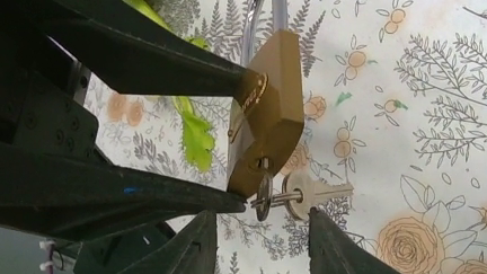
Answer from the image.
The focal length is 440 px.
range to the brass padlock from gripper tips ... 4.0 cm
